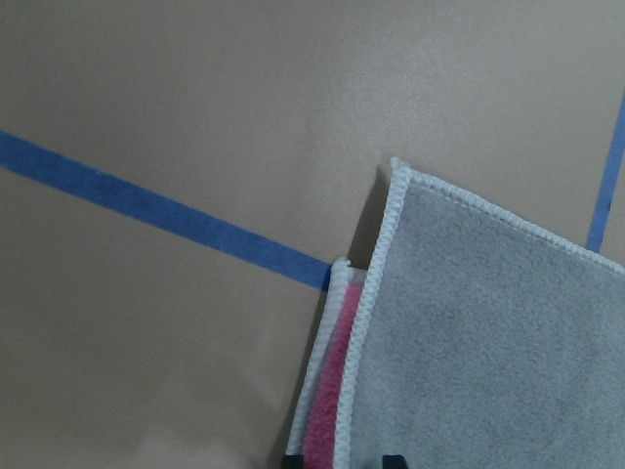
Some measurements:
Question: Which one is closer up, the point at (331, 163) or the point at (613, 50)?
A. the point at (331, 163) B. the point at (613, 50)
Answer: A. the point at (331, 163)

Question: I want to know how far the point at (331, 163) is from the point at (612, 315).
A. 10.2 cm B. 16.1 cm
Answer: B. 16.1 cm

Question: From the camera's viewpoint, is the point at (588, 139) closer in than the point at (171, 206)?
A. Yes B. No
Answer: B. No

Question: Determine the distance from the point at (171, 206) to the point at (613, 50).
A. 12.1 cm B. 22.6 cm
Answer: B. 22.6 cm

